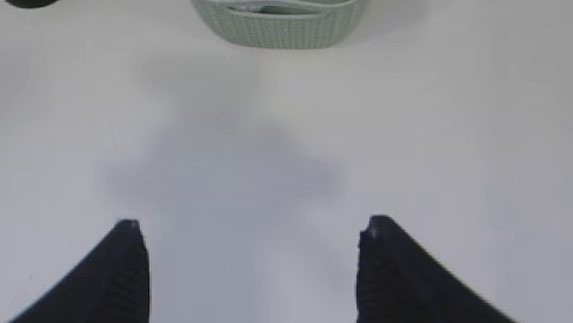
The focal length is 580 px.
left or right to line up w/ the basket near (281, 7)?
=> That's right.
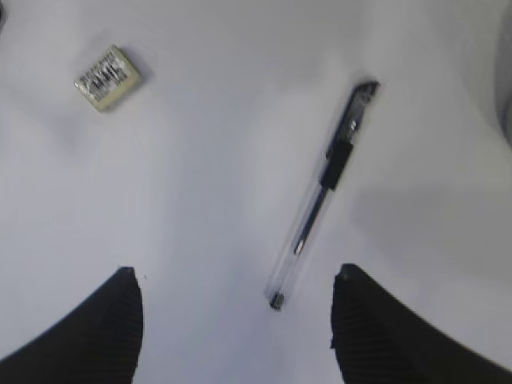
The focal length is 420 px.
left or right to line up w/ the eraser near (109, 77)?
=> That's left.
